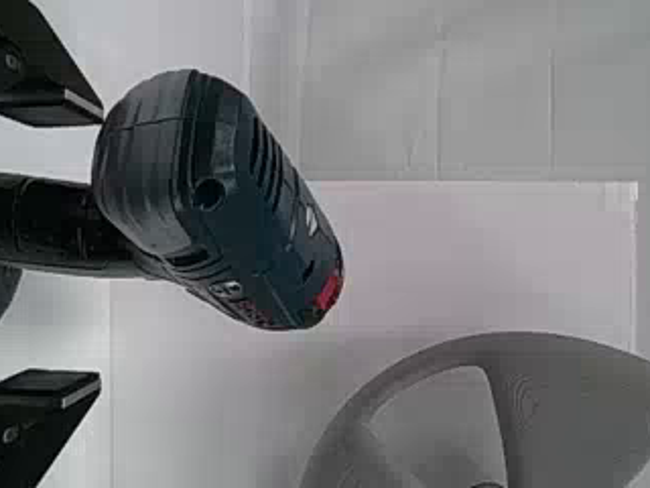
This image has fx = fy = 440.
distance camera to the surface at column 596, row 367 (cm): 24.8
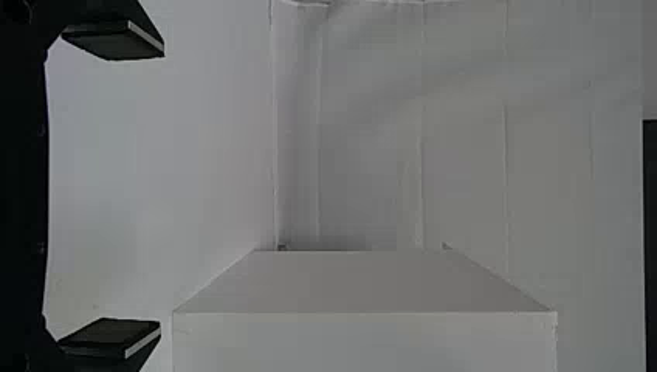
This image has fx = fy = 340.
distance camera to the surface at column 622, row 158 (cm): 90.9
